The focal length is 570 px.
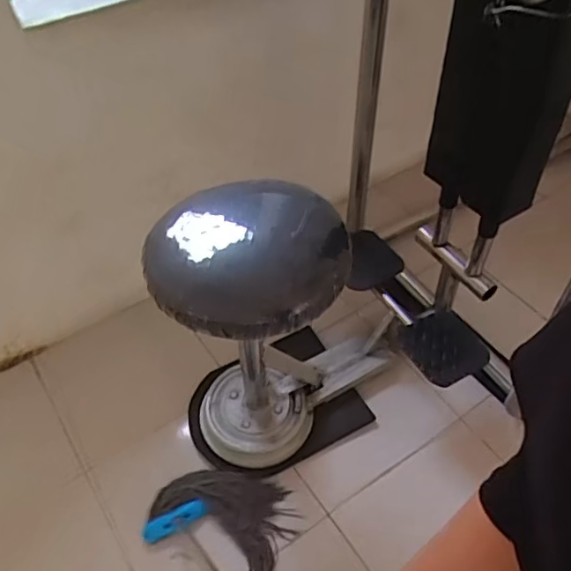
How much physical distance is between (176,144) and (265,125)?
0.793 ft

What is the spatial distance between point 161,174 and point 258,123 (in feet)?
1.02

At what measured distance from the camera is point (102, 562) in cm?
115.1

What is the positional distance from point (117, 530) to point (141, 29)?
1.04m

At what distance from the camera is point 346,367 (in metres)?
1.39

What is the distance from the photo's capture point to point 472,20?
828 mm

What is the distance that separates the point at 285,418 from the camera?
1296 mm

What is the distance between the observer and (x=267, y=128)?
1.45m

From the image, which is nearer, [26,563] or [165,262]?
[165,262]

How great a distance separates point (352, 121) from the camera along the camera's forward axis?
1379 mm

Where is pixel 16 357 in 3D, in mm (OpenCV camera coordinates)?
(-712, 190, 1515)

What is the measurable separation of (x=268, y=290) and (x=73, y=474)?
766 mm

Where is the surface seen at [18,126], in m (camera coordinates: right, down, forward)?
(-0.586, -0.349, 1.255)

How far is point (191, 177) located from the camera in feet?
5.21

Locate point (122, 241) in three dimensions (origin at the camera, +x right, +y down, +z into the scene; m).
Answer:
(-0.475, -0.127, 1.672)

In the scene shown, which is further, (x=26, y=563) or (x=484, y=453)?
(x=484, y=453)

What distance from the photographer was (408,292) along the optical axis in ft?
4.87

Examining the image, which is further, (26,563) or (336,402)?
(336,402)

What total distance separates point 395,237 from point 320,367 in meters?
0.55

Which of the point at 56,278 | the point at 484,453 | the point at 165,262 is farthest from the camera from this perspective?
the point at 56,278

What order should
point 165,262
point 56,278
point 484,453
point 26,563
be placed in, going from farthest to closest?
point 56,278
point 484,453
point 26,563
point 165,262

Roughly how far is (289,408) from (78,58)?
0.88 meters

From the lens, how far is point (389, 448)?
1330mm
